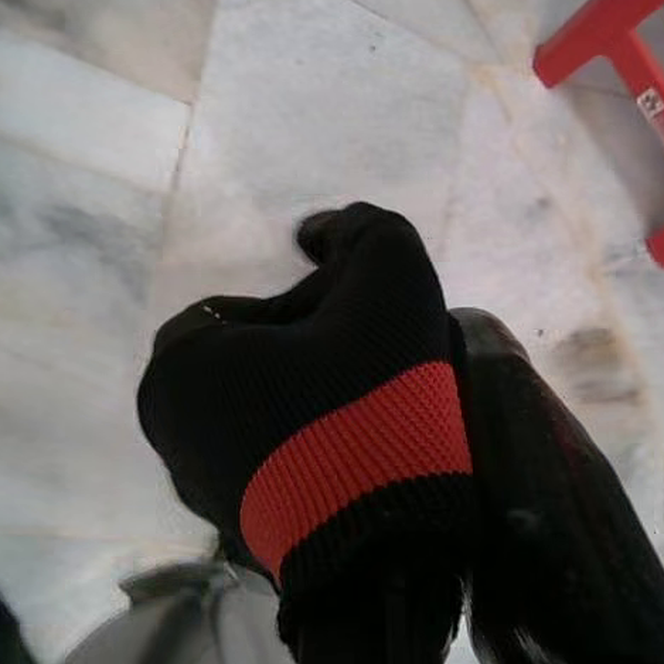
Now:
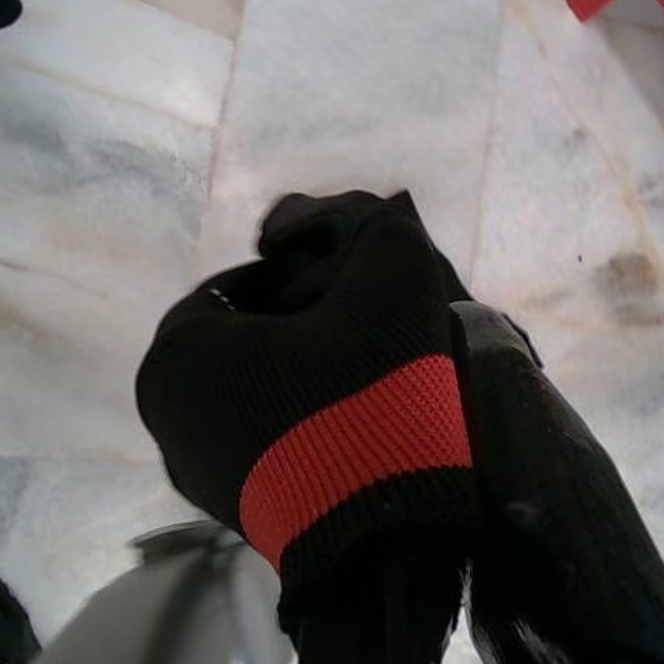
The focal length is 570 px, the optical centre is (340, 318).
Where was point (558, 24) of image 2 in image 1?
[524, 91]
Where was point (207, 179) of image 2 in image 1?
[157, 246]
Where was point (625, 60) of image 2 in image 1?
[593, 127]
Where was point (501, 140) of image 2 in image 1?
[463, 209]
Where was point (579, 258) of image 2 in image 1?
[540, 332]
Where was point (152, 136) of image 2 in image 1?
[102, 203]
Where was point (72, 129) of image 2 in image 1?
[20, 195]
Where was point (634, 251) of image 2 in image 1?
[598, 324]
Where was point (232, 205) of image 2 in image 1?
[182, 274]
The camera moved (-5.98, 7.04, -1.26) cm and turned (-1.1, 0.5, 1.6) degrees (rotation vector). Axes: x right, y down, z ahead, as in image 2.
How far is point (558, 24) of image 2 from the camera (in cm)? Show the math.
Match in image 1: (524, 91)
Lens distortion: small
Without the rotation = (524, 91) rotated by (1.1, -0.5, -1.6) degrees = (513, 74)
Shift in y = 74 - 24 = 50 px
Pixels from centre = 74 - 318 = -244 px
Depth = (focal length * move down - pixels from centre * move ahead) / shift = (570 * 7.04 - (-244) * (-1.26)) / 50 = (4012.8 - 307.44) / 50 = 3705.36 / 50 = 74.1 cm
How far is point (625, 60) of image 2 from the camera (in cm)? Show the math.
Match in image 1: (593, 127)
Lens distortion: small
Without the rotation = (593, 127) rotated by (1.1, -0.5, -1.6) degrees = (583, 109)
Shift in y = 109 - 60 = 49 px
Pixels from centre = 109 - 318 = -209 px
Depth = (focal length * move down - pixels from centre * move ahead) / shift = (570 * 7.04 - (-209) * (-1.26)) / 49 = (4012.8 - 263.34) / 49 = 3749.46 / 49 = 76.5 cm
